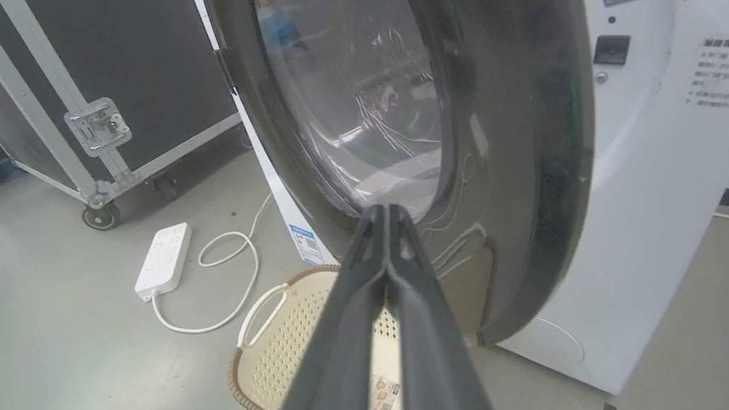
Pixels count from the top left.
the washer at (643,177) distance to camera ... 27.5 centimeters
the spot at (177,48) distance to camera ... 102.2 centimeters
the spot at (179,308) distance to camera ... 79.0 centimeters
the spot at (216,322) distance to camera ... 73.8 centimeters
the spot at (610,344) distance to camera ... 40.6 centimeters
